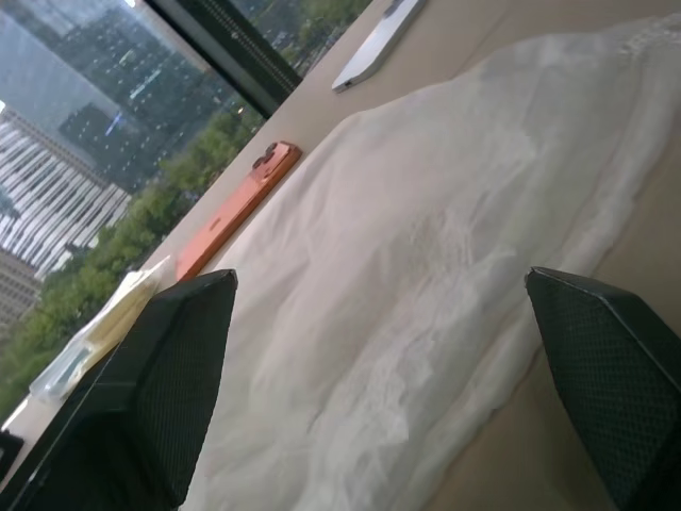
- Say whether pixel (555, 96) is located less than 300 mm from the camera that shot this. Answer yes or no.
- Yes
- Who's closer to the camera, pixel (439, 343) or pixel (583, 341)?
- Pixel (583, 341)
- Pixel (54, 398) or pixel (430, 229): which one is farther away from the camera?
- Pixel (54, 398)
